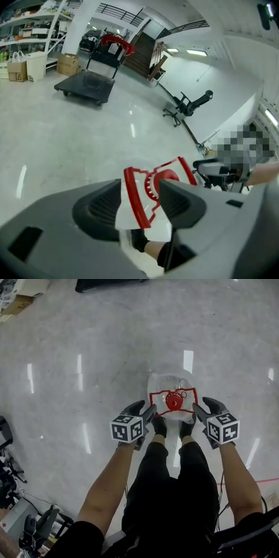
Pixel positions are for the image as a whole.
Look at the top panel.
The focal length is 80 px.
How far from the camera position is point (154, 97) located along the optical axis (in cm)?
200.8

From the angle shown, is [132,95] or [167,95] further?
[167,95]

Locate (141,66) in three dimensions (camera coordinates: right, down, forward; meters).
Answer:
(0.095, -3.290, 2.962)

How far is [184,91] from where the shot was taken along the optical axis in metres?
2.829

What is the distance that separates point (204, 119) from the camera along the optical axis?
205.9 cm

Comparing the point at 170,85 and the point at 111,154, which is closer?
the point at 111,154

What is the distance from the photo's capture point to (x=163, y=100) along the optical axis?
2092mm

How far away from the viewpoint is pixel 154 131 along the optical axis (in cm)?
128.6

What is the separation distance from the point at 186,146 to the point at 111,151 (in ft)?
5.172

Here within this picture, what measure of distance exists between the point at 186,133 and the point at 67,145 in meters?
2.617

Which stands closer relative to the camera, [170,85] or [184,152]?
[184,152]

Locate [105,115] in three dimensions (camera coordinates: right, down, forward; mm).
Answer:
(-406, -289, 920)

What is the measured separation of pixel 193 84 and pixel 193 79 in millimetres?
318

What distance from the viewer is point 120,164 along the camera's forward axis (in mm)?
665

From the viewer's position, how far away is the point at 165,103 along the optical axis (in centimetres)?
217.6

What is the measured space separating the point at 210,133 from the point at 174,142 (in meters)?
1.421

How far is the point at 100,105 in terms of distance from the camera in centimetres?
96.5
